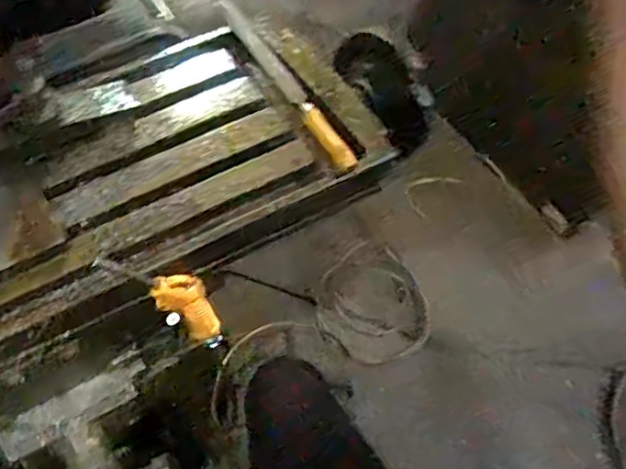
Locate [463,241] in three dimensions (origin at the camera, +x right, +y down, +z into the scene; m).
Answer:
(0.166, 0.012, 0.779)

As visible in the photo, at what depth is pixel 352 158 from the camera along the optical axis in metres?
0.615

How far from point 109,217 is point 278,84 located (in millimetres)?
244

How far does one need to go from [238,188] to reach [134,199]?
10.2 centimetres

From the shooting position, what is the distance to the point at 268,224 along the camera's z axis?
2.038 ft

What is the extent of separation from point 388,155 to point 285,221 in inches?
4.83

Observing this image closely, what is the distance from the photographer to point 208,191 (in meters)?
0.594

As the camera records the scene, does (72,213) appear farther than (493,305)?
No

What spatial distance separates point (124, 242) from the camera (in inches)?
21.35

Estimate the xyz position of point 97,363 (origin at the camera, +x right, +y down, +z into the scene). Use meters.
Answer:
(-0.229, 0.139, 0.624)

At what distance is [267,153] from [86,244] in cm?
19.7

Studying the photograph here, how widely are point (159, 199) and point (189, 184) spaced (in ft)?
0.113

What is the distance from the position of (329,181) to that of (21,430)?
40.3cm

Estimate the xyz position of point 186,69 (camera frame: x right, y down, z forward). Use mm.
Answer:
(-142, -183, 691)

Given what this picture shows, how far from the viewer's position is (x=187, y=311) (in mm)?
568

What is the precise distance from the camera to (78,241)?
520mm

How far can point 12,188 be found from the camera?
516mm

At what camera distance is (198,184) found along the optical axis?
0.593 metres

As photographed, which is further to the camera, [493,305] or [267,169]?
[493,305]

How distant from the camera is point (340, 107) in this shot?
2.282 ft

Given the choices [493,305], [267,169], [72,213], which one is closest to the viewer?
[72,213]

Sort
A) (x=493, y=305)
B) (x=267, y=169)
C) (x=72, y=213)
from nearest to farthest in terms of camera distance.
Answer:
(x=72, y=213) → (x=267, y=169) → (x=493, y=305)
